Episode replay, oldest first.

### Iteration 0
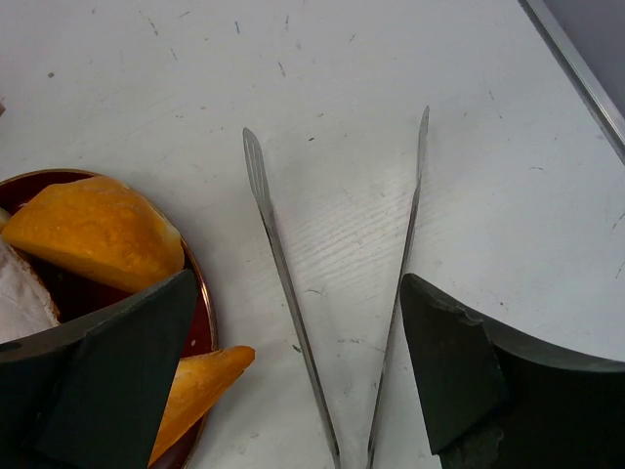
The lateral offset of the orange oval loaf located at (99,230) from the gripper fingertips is 0.12 metres to the left.

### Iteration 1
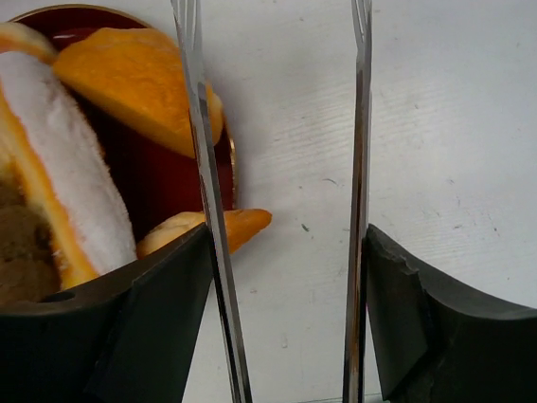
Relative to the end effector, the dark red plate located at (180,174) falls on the left.
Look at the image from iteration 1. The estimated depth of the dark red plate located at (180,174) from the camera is 0.33 metres.

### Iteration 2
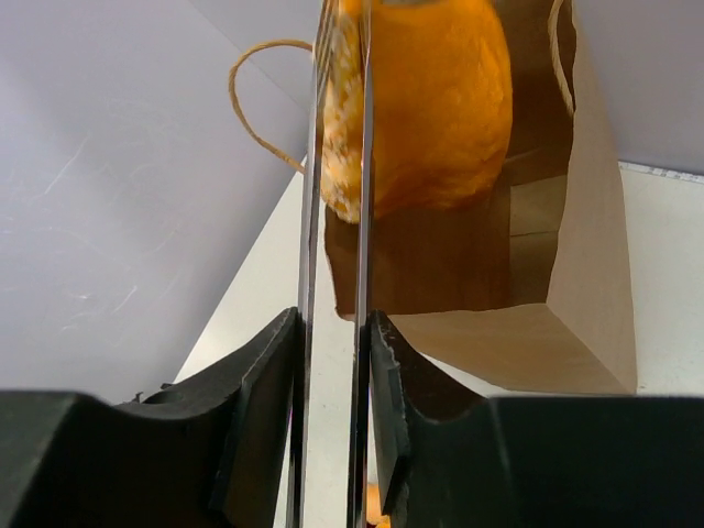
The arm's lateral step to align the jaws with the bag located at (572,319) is 0.11 metres to the right.
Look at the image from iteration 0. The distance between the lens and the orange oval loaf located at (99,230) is 0.22 metres.
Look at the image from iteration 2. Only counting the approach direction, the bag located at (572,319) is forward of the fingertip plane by 0.03 metres.
